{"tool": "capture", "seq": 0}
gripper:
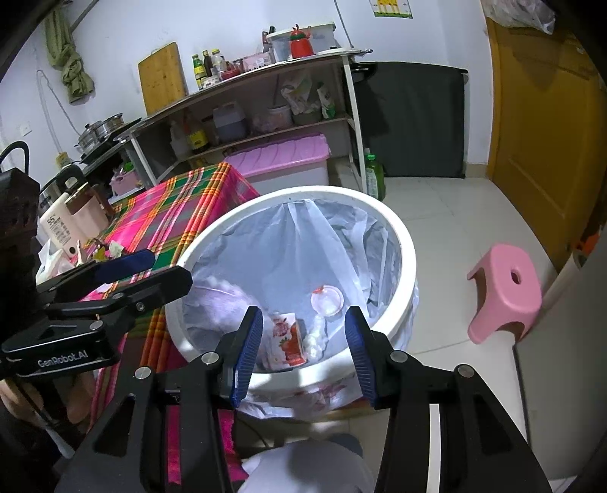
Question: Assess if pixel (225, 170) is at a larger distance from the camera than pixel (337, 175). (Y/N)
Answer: N

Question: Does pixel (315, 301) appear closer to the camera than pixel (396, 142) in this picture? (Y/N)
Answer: Y

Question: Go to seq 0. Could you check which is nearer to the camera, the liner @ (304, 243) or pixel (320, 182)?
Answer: The liner @ (304, 243), I think.

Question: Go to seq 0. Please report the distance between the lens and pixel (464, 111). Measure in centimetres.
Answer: Approximately 86.5 cm.

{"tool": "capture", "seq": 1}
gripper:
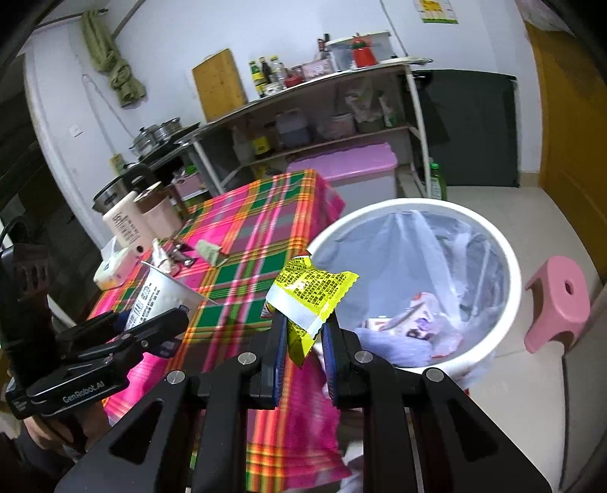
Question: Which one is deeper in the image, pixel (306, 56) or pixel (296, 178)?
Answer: Pixel (306, 56) is the farther one.

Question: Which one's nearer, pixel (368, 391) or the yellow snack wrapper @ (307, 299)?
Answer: Pixel (368, 391) is closer to the camera.

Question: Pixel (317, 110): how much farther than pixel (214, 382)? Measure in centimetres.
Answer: It's 107.3 cm farther away.

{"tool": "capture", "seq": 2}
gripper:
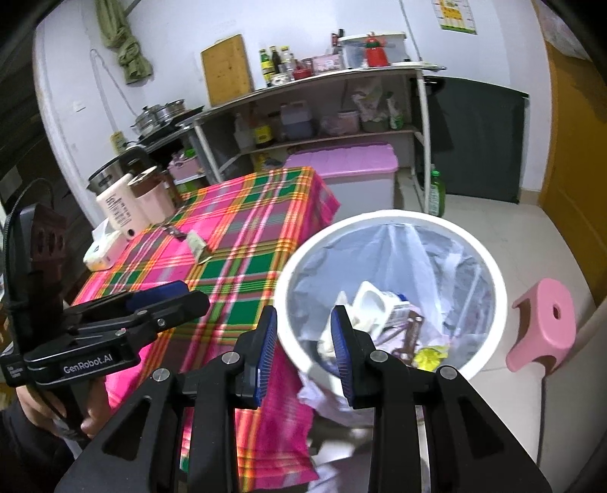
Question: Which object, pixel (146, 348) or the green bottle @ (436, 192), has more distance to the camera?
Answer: The green bottle @ (436, 192), by depth.

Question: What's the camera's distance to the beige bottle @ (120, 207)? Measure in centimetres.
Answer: It's 46.0 cm away.

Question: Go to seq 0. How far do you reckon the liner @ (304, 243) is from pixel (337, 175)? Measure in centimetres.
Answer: Straight line: 116.8 cm.

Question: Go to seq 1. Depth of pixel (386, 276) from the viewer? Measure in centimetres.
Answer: 33.0 cm or so.

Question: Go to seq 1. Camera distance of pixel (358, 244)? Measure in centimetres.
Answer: That's 31.5 cm.

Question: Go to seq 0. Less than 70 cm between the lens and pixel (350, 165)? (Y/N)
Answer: N

